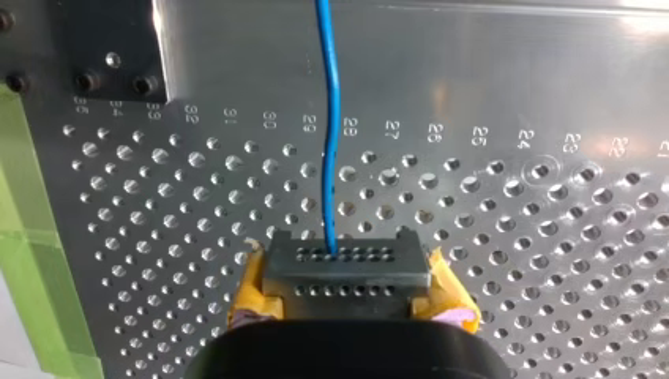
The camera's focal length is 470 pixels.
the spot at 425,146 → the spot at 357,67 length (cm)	4.9
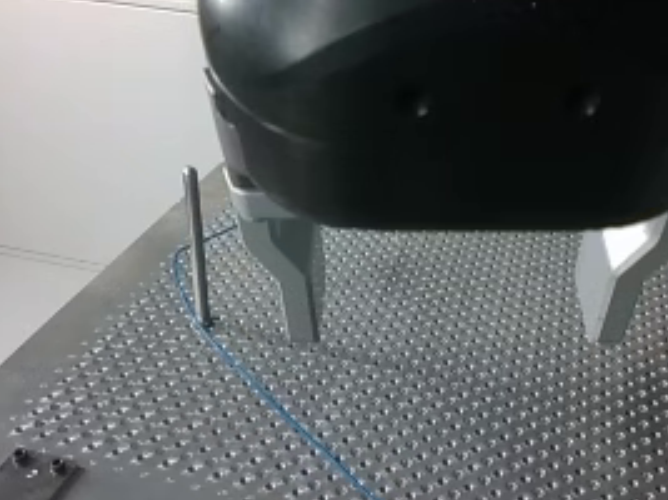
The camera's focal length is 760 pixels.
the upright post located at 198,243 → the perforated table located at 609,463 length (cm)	38.6
